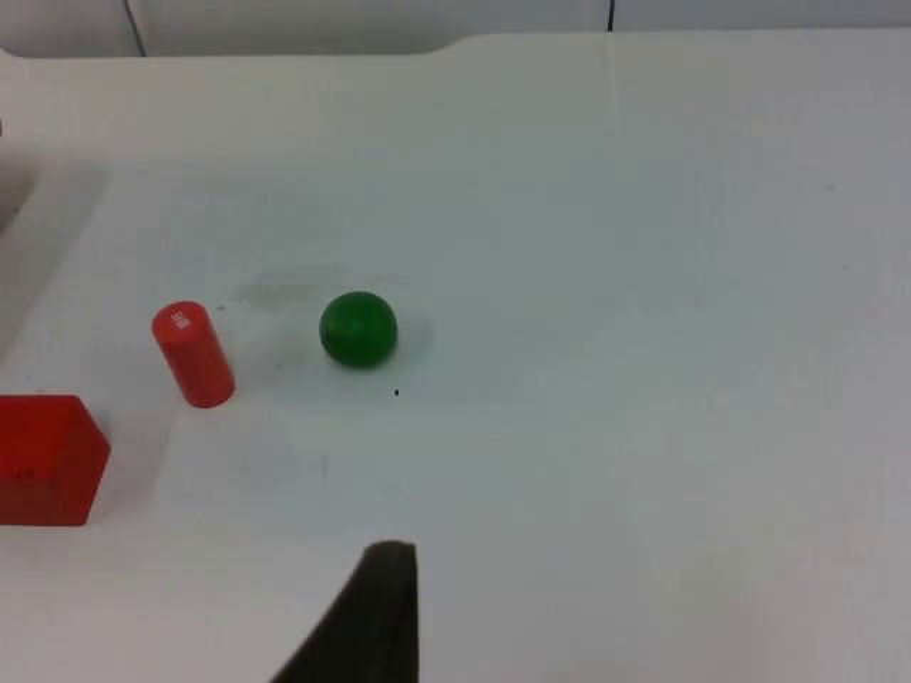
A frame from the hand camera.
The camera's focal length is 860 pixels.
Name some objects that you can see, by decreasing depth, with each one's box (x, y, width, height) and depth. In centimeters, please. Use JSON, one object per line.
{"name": "green ball", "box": [320, 292, 77, 77], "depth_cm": 47.3}
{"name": "red cylinder", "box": [152, 302, 83, 106], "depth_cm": 44.1}
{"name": "red cube", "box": [0, 396, 110, 130], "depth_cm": 41.1}

